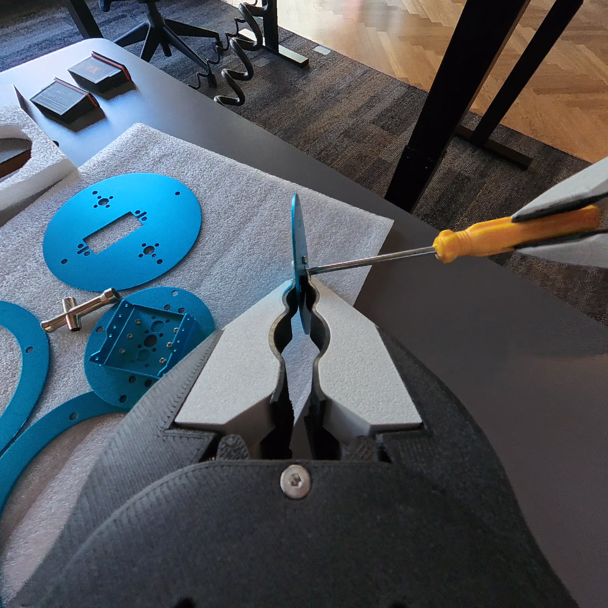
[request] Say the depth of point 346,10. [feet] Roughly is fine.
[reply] roughly 7 ft
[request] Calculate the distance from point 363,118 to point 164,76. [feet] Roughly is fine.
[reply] roughly 5 ft
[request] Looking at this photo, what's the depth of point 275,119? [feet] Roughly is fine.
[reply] roughly 5 ft
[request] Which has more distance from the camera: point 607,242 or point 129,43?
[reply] point 129,43
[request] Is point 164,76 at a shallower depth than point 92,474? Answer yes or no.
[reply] no
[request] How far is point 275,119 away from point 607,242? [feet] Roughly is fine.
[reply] roughly 5 ft
